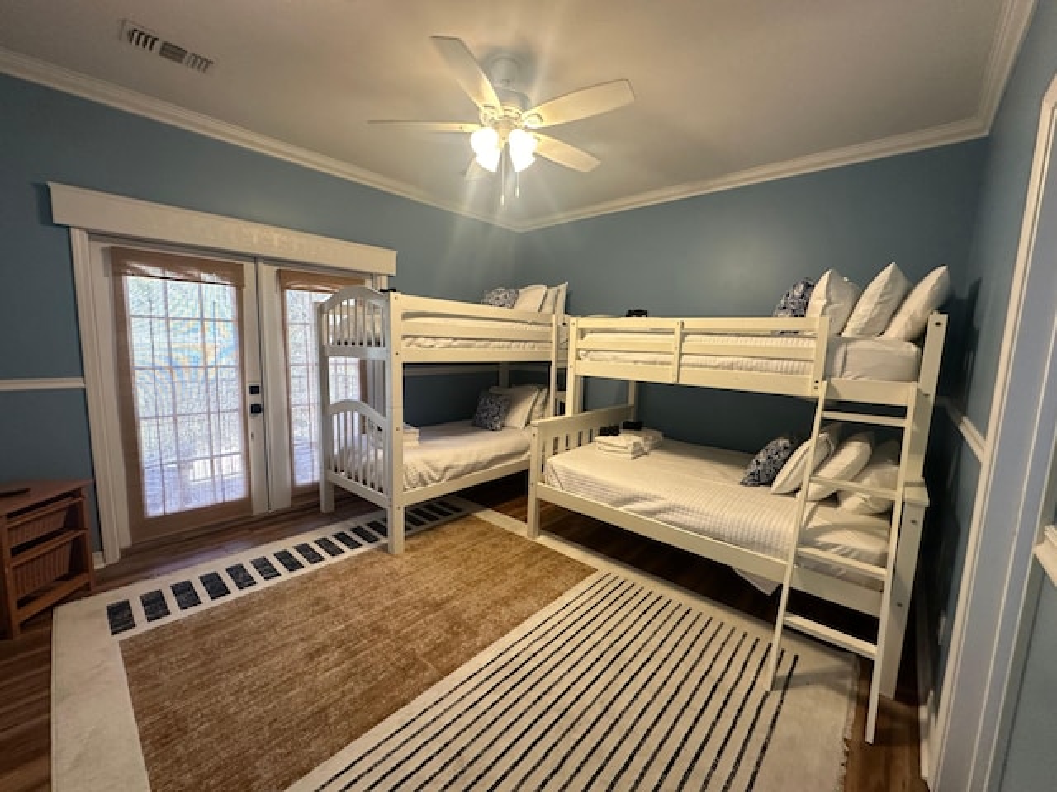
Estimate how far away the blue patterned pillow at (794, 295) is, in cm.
241.5
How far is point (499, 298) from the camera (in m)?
4.02
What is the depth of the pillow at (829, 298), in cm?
218.6
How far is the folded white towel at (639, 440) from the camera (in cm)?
325.7
